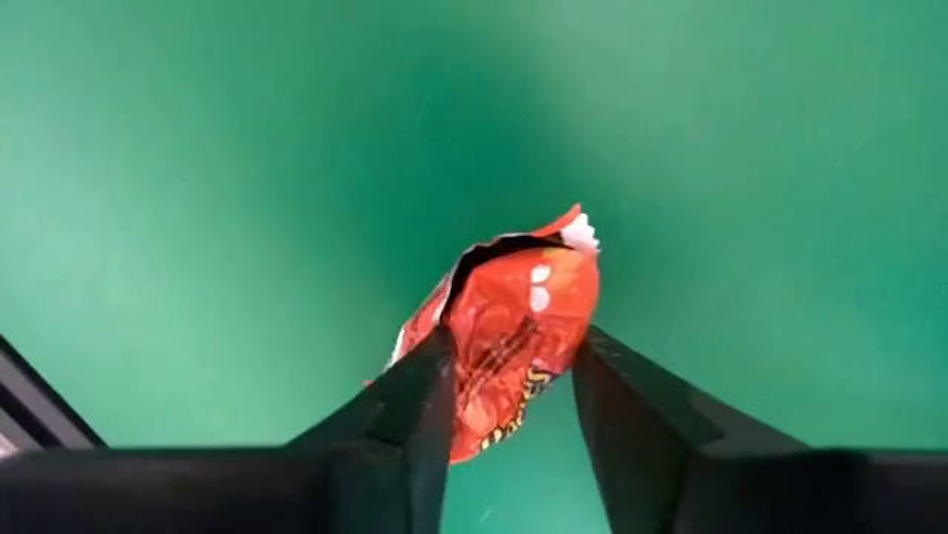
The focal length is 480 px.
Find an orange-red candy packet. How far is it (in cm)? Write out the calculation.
Position in the image: (514, 297)
Endpoints: (446, 276), (560, 373)
Size in pixels = sqrt((560 - 446)**2 + (373 - 276)**2) = 150 px
Actual size ~ 3.2 cm
Distance from the camera = focal length * actual size / size in pixels = 480 * 3.2 / 150 = 10.2 cm
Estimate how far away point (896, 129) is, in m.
0.101
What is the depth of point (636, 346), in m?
0.120
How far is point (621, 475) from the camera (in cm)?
8.2
